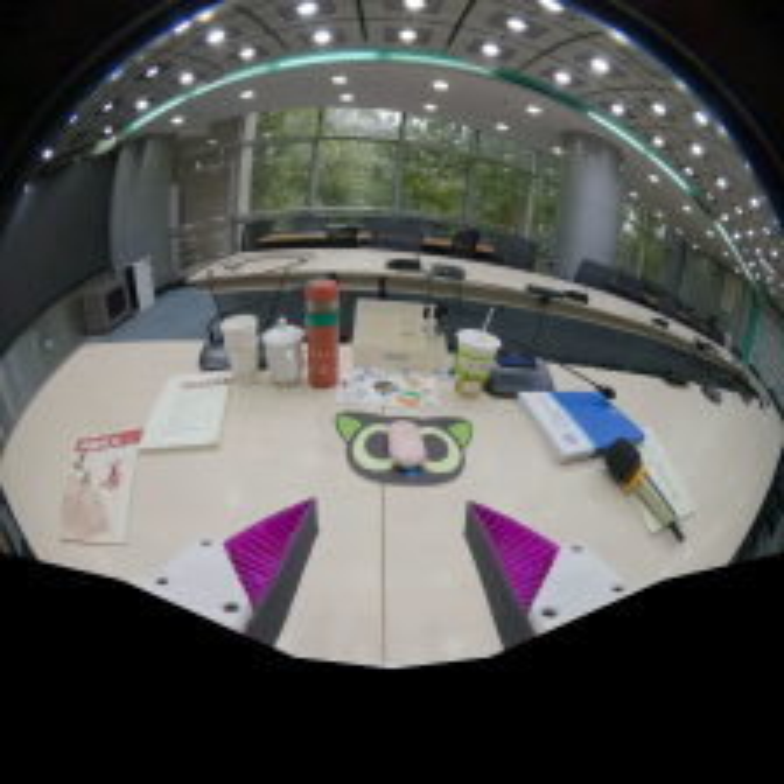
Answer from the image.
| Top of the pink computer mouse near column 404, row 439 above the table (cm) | 3.3 |
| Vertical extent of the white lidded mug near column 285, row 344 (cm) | 12.1 |
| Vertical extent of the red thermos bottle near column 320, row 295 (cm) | 21.7 |
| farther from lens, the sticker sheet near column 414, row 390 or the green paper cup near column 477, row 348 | sticker sheet |
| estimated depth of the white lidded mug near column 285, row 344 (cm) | 57.1 |
